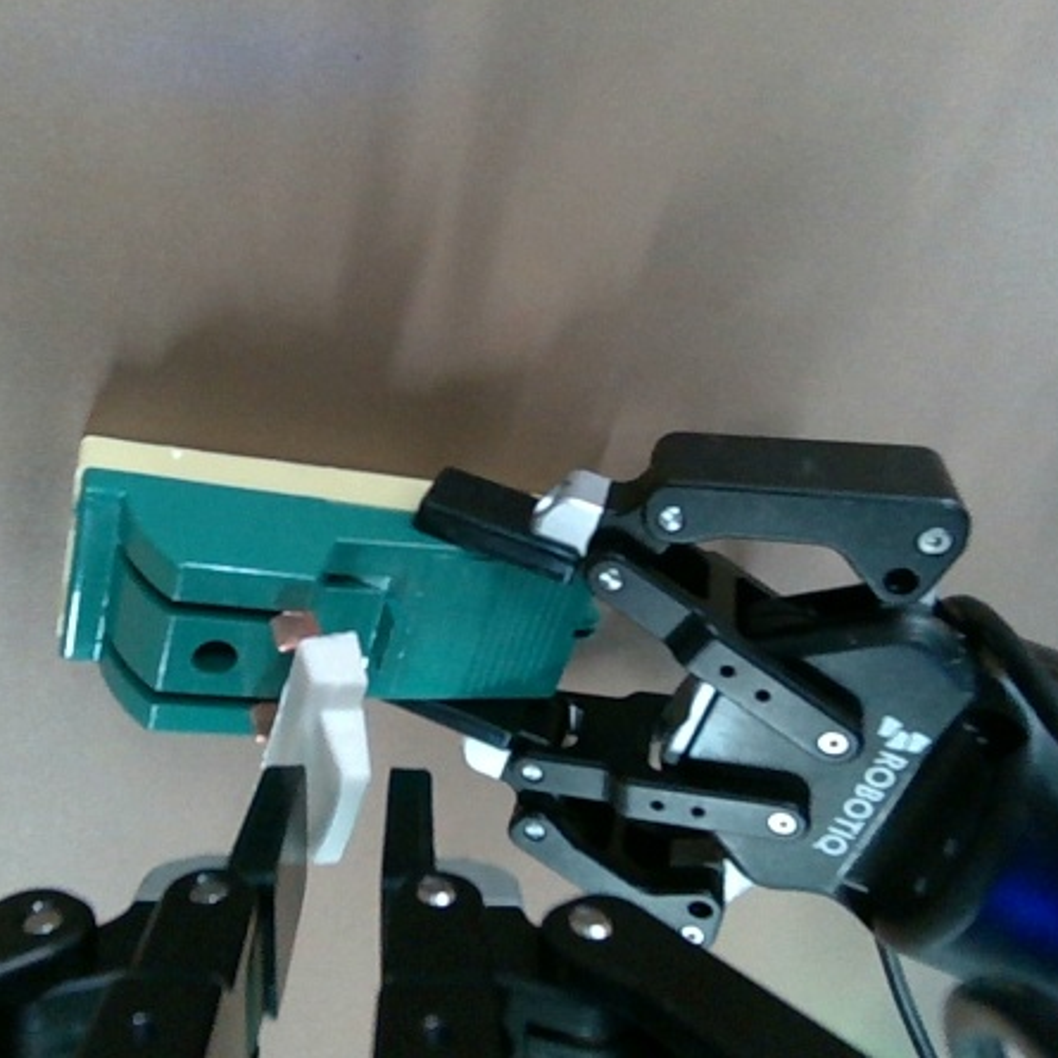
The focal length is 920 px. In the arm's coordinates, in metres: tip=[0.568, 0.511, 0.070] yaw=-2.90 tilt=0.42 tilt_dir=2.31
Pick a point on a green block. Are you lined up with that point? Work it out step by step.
Green block: pixel (364, 609)
Spot straight below the gripper: (309, 614)
Offset right in the picture ≈ 0.008 m
Offset up in the picture ≈ 0.024 m
Picture right, in the arm's axes = (cos(yaw), sin(yaw)) = (cos(-2.90), sin(-2.90)) = (-0.971, -0.239)
Picture up, in the arm's axes = (-sin(yaw), cos(yaw)) = (0.239, -0.971)
Move = offset right × picture right + offset up × picture up = 0.008 × (-0.971, -0.239) + 0.024 × (0.239, -0.971) = (-0.002, -0.025) m
Goal = tip + move = (0.568, 0.511) + (-0.002, -0.025) = (0.566, 0.486) m
Length of the move = √((-0.002)² + (-0.025)²) = 0.025 m
Lined up (within 0.02 m)? 0.025 ≥ 0.02, so no
